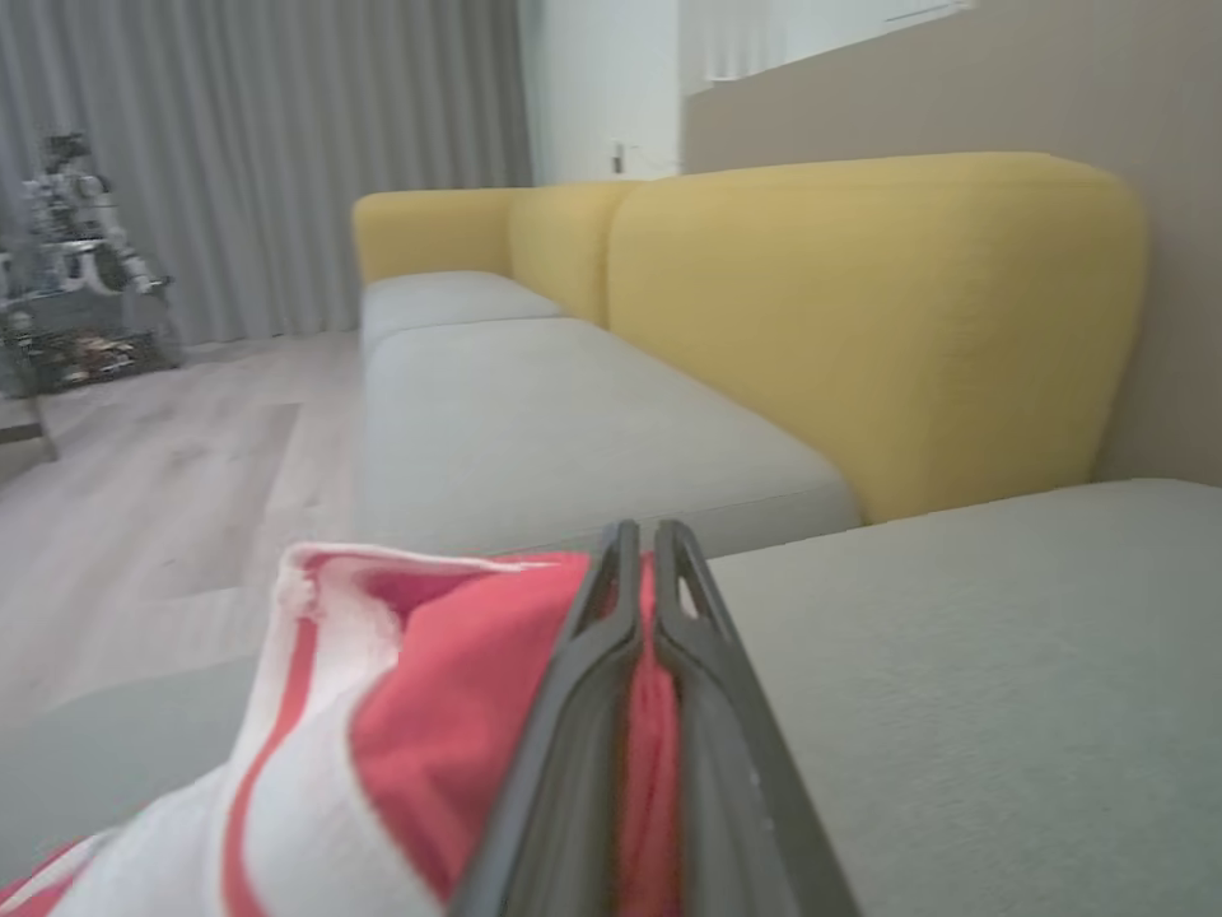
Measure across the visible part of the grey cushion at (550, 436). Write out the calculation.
Physical size ~ 58.0 cm
Endpoints: (367, 436), (789, 436)
Size in pixels = 789 - 367 = 422 px
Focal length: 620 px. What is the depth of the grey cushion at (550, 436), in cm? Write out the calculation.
Depth = focal length * physical size / size in pixels = 620 * 58.0 / 422 = 85.2 cm
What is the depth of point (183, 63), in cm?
272.6
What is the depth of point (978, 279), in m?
0.63
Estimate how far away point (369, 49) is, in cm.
297.1
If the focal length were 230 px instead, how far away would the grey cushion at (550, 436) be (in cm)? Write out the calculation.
Depth = focal length * physical size / size in pixels = 230 * 58.0 / 422 = 31.6 cm
